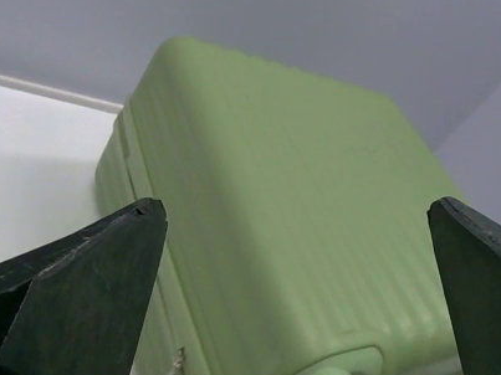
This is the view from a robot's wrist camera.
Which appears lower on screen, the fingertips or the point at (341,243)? In the 2D image, the point at (341,243) appears lower than the fingertips.
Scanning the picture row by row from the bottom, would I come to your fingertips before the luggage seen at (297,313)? No.
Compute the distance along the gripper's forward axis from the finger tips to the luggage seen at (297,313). The luggage seen at (297,313): 4.2 centimetres.
